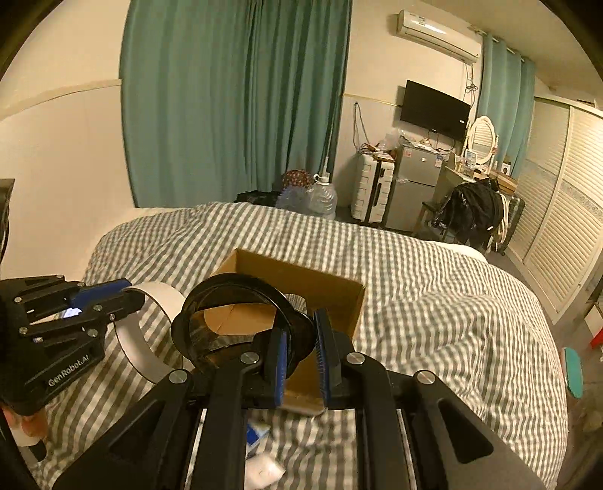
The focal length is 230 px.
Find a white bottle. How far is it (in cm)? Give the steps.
Location: (321, 198)
Edges: (307, 194), (337, 198)
Apparent size = √((337 − 307)² + (198 − 194)²) = 30 px
Actual size ≈ 24.1 cm
Distance = focal length × actual size ÷ apparent size = 230 × 24.1 ÷ 30 = 184.8 cm
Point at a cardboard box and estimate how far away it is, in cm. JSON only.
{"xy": [342, 296], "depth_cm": 36.6}
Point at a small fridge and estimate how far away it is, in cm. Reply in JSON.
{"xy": [417, 167], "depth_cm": 172.9}
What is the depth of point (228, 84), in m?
1.450
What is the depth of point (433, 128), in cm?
177.0
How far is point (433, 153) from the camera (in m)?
1.648
